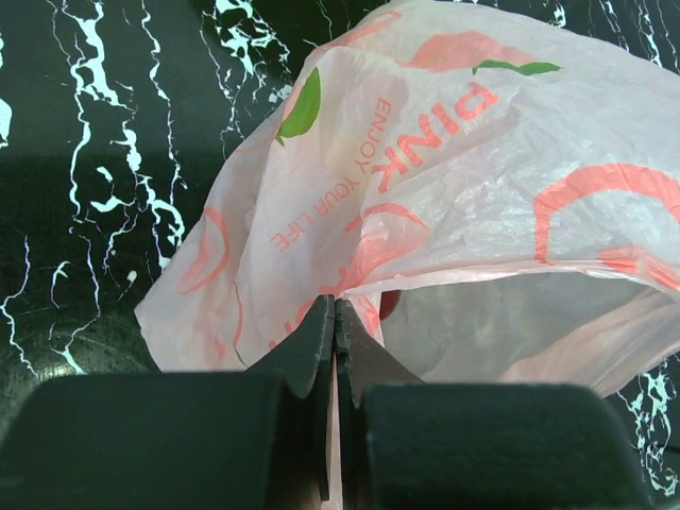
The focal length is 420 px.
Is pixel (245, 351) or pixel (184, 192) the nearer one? The closer one is pixel (245, 351).
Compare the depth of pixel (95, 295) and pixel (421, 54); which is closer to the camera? Pixel (421, 54) is closest.
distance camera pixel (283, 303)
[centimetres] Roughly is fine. 18 centimetres from the camera.
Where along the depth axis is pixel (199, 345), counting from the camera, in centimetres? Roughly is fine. Roughly 22 centimetres from the viewpoint.
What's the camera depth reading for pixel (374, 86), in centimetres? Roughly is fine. Looks like 18 centimetres.
